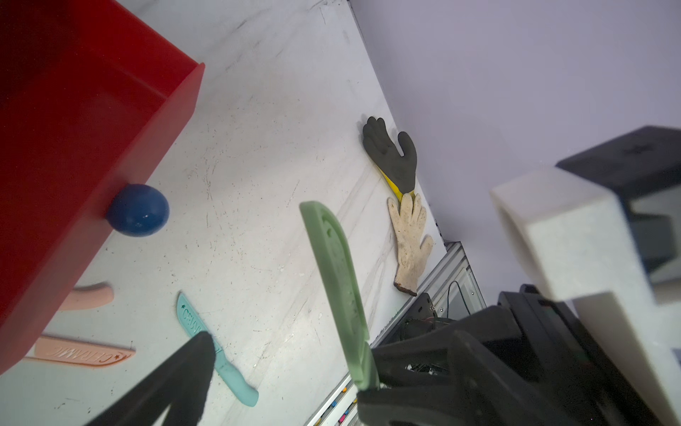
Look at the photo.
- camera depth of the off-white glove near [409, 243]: 55cm
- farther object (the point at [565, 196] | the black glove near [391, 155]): the black glove near [391, 155]
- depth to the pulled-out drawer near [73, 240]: 12cm
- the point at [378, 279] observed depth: 49cm
